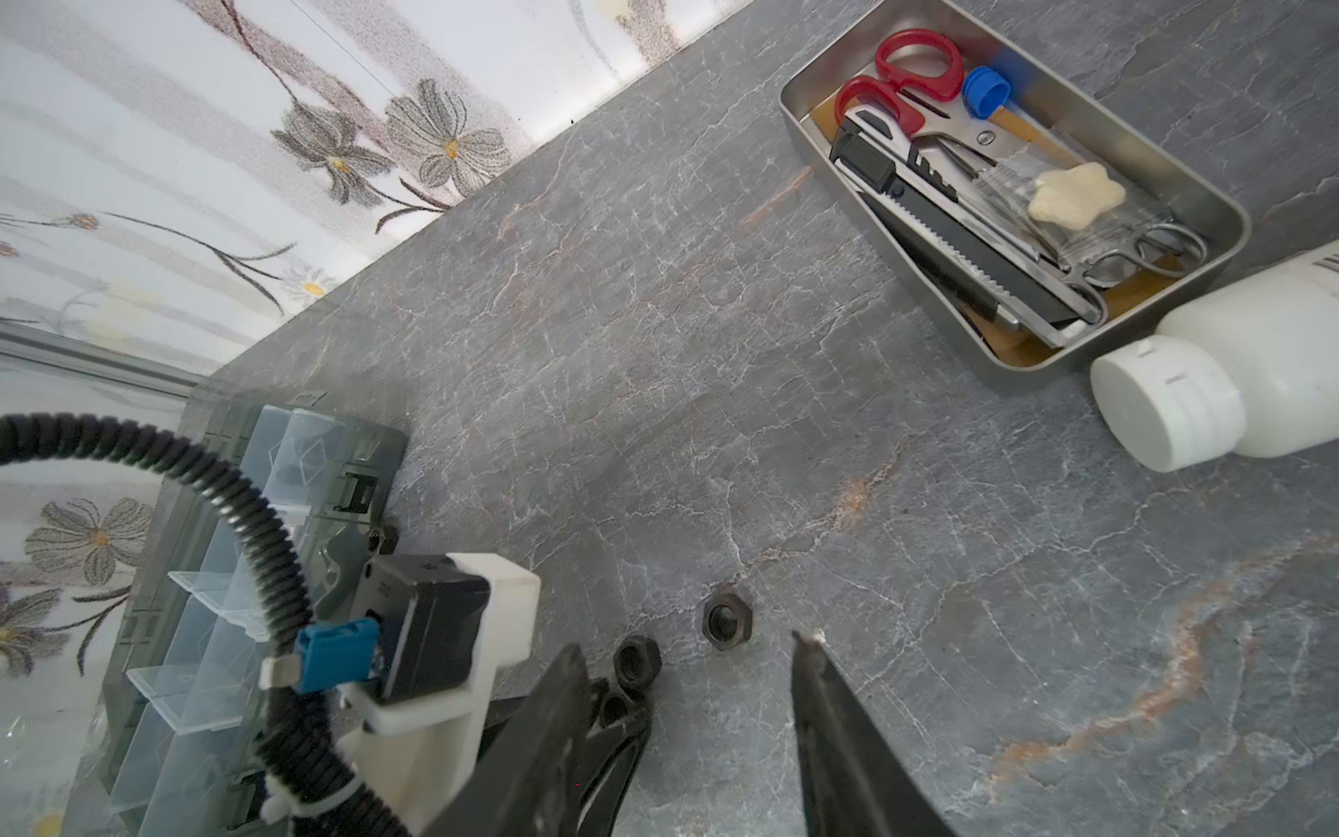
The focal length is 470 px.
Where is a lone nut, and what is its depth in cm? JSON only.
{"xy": [727, 623], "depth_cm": 22.5}
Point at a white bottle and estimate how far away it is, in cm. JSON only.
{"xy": [1231, 377], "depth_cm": 13.7}
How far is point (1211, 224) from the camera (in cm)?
16.8
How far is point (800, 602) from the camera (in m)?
0.21
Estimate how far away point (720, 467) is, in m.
0.25
